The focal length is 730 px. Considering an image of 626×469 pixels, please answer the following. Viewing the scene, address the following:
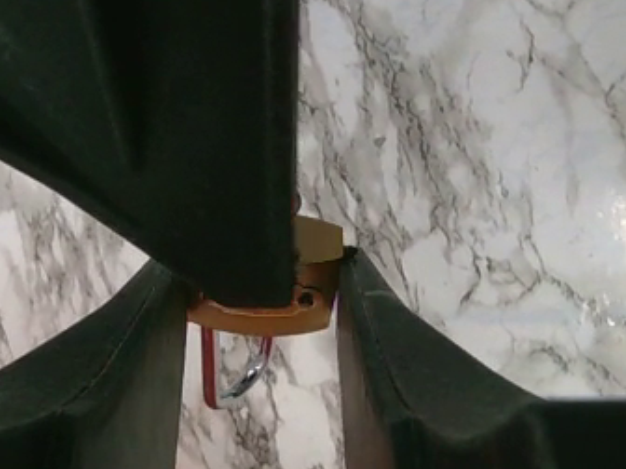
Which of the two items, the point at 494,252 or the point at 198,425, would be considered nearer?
the point at 494,252

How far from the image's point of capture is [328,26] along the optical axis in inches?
15.20

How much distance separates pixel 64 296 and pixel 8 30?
47.3 cm

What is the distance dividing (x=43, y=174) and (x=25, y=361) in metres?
0.025

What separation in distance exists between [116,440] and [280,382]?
365mm

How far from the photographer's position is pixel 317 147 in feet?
1.322

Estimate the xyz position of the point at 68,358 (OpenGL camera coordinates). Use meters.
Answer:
(-0.030, -0.015, -0.090)

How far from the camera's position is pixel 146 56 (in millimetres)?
83

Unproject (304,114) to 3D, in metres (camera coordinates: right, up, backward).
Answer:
(-0.005, 0.067, -0.403)

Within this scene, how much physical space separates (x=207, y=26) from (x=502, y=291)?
31.1 centimetres

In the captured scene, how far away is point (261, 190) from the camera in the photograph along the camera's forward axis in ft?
0.332

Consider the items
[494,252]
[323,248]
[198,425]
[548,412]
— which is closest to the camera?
[548,412]

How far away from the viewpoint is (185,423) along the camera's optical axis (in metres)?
0.491

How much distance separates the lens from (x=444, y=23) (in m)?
0.355

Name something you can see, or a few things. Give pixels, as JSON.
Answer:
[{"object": "brass padlock", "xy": [287, 311]}]

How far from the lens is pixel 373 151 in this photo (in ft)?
1.272

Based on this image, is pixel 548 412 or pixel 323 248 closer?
pixel 548 412

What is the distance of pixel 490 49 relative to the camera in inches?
13.66
